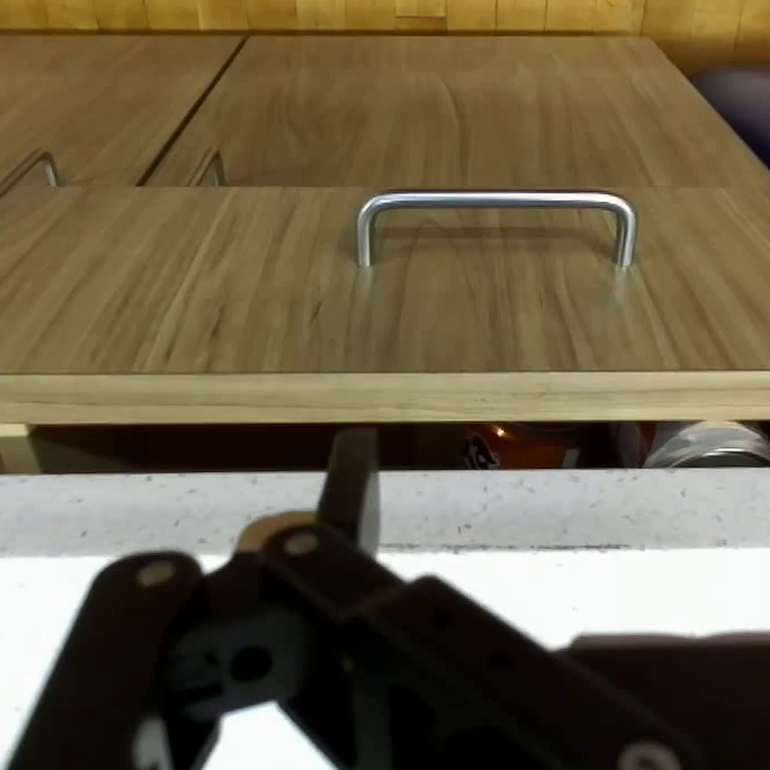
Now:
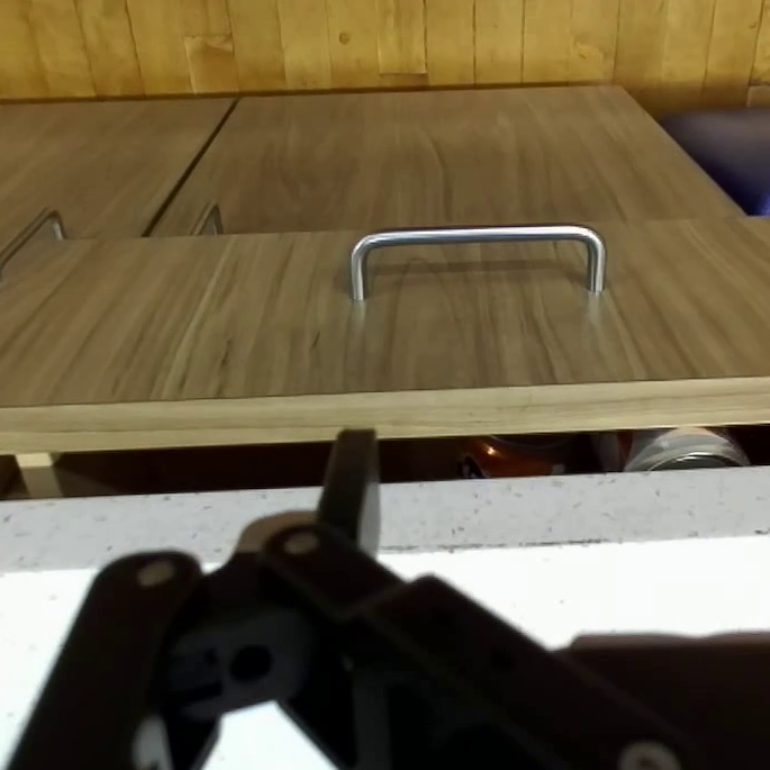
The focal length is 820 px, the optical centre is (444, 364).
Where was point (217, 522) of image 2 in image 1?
[202, 508]
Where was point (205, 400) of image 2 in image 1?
[192, 375]
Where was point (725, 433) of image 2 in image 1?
[757, 427]
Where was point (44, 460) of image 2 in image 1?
[20, 430]
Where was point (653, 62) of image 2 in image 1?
[684, 13]
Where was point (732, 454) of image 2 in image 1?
[764, 451]
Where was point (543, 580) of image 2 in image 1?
[550, 583]
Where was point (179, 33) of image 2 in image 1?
out of view
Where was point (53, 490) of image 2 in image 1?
[29, 463]
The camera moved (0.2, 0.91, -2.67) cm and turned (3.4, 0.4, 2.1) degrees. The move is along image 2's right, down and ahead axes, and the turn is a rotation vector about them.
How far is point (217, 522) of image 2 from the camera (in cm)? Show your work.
Match in image 1: (202, 508)
Lens distortion: small
Without the rotation = (202, 508) rotated by (-3.4, -0.4, -2.1) degrees = (199, 568)
Parallax in y = 568 - 522 = 46 px
Pixels from centre = 568 - 364 = 204 px
Depth = (focal length * move down - pixels from centre * move ahead) / parallax = (820 * 0.91 - 204 * (-2.67)) / 46 = (746.2 - (-544.68)) / 46 = 1290.88 / 46 = 28.1 cm
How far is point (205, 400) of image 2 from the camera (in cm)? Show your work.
Match in image 1: (192, 375)
Lens distortion: small
Without the rotation = (192, 375) rotated by (-3.4, -0.4, -2.1) degrees = (186, 433)
Parallax in y = 433 - 400 = 33 px
Pixels from centre = 433 - 364 = 69 px
Depth = (focal length * move down - pixels from centre * move ahead) / parallax = (820 * 0.91 - 69 * (-2.67)) / 33 = (746.2 - (-184.23)) / 33 = 930.43 / 33 = 28.2 cm
